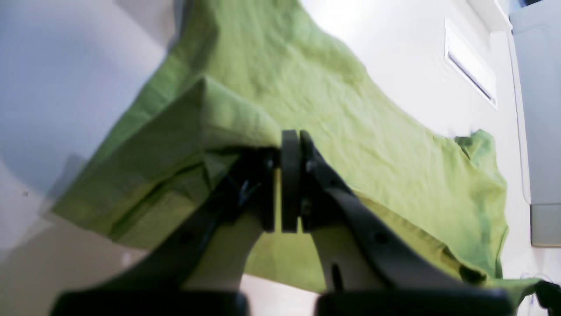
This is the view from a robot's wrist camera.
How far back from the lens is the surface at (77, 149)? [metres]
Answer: ~0.150 metres
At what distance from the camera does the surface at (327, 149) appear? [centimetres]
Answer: ~26.2 centimetres
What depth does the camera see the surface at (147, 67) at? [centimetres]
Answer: ~18.0 centimetres
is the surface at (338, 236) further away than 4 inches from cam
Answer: no
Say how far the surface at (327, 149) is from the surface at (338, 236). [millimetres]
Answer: ~192 millimetres
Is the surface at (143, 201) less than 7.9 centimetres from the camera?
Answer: no
